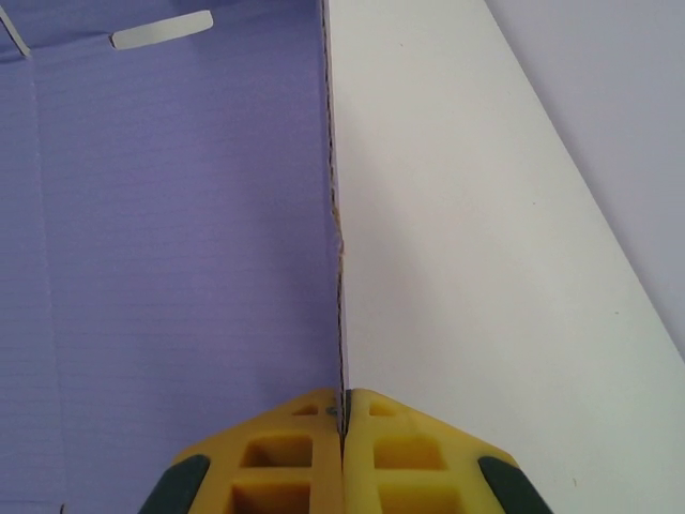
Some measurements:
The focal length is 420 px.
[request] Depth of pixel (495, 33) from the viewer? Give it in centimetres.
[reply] 48.1 centimetres
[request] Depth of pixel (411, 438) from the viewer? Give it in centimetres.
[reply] 7.2 centimetres
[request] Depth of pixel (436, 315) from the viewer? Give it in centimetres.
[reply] 30.6 centimetres
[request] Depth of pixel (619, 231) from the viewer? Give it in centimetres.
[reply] 45.8 centimetres
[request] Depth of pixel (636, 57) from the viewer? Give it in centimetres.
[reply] 39.5 centimetres
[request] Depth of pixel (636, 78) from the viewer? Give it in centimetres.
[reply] 40.0 centimetres
